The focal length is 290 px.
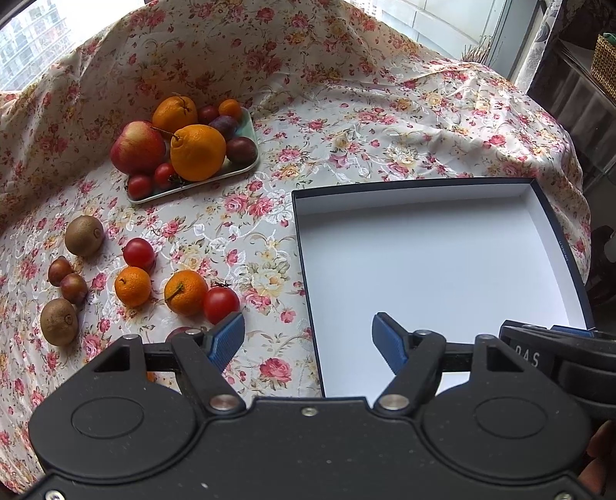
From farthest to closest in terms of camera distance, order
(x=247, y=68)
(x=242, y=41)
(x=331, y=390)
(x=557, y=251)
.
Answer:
(x=247, y=68) > (x=242, y=41) > (x=557, y=251) > (x=331, y=390)

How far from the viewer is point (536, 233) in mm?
291

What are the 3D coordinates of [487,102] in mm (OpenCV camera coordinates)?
(290, -243, 361)

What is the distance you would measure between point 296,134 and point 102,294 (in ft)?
1.033

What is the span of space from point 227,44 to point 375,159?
0.264 m

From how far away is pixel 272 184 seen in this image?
0.322 meters

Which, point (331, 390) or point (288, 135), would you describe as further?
point (288, 135)

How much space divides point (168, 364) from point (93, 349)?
9.34 inches

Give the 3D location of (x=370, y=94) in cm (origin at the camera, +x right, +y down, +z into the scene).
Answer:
(9.4, -24.4, 39.3)

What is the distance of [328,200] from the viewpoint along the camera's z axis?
0.281 meters

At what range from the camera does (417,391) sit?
63mm

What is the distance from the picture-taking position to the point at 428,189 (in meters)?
0.285

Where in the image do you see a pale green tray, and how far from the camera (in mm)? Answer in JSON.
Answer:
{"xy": [246, 169], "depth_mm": 323}

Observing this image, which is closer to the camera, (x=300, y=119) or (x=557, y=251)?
(x=557, y=251)

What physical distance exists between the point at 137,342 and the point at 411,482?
91 millimetres

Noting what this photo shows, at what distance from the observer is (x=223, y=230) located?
0.294 meters

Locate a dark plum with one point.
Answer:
[180, 331]

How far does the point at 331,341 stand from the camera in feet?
0.793

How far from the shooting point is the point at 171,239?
0.289 m

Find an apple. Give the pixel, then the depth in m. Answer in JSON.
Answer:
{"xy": [138, 146], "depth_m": 0.281}
